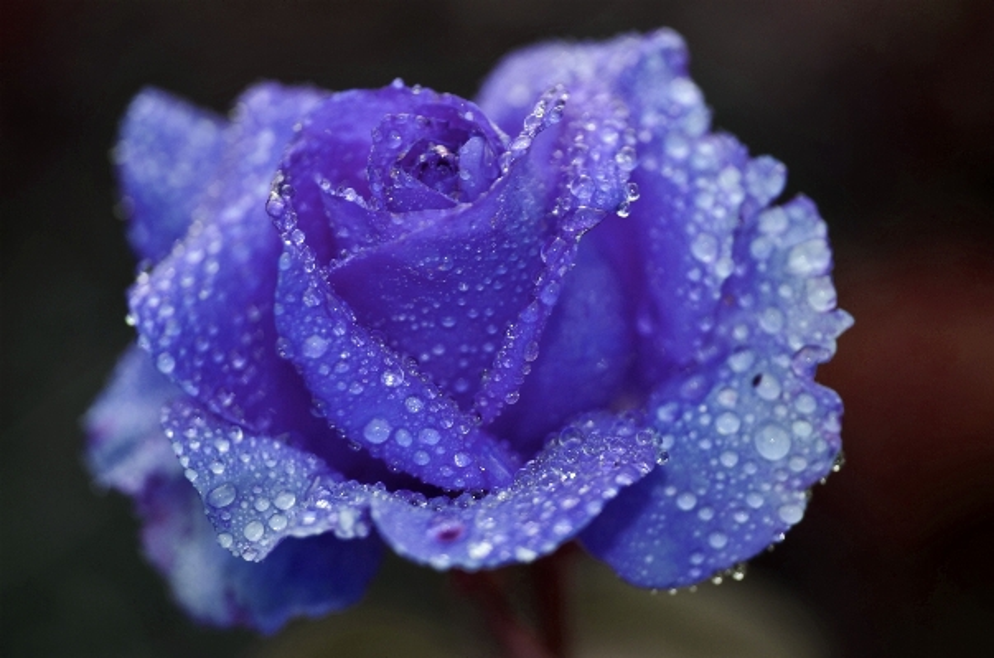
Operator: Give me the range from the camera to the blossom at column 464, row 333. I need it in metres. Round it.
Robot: About 0.13 metres.
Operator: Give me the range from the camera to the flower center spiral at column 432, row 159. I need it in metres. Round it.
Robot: About 0.13 metres.
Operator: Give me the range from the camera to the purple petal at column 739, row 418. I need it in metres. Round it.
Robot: About 0.14 metres.
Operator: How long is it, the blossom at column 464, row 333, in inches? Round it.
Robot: About 3 inches.
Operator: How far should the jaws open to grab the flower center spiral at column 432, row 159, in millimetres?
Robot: About 13 millimetres.
